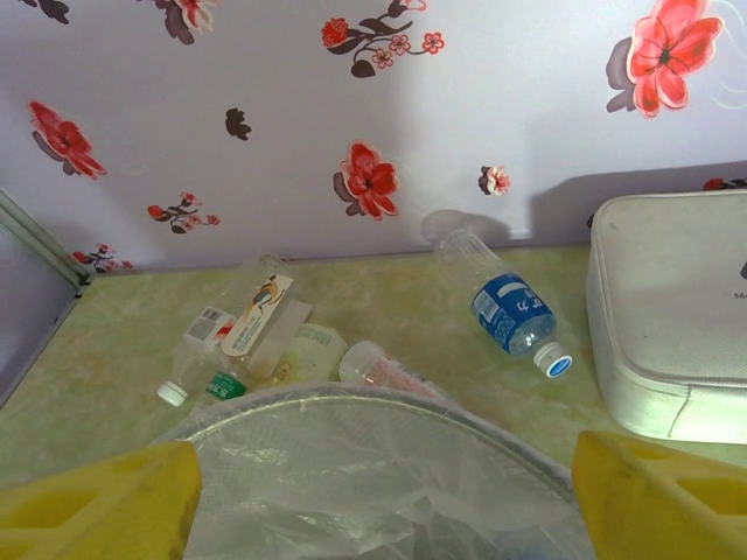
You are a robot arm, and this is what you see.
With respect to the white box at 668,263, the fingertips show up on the left side of the frame.
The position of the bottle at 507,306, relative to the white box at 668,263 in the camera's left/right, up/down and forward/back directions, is 13.5 cm to the left, 4.3 cm down and 5.3 cm forward.
